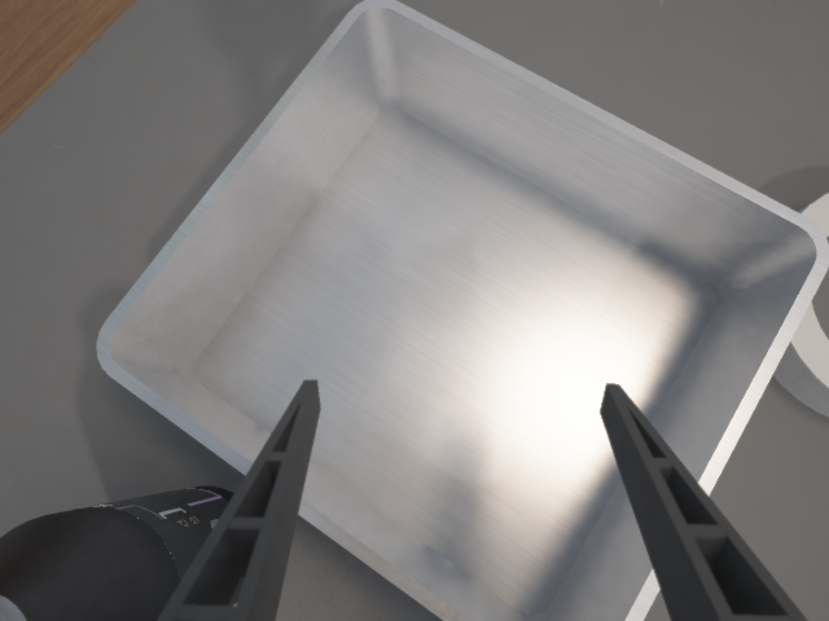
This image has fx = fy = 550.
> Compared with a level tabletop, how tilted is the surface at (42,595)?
60 degrees
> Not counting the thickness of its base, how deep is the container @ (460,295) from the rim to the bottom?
2.6 inches
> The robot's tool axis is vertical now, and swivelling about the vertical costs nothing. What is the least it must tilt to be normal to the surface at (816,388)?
89 degrees
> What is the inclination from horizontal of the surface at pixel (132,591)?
60 degrees
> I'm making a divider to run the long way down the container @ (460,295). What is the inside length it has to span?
7.2 inches
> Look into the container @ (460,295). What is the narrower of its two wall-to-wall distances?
6.4 inches
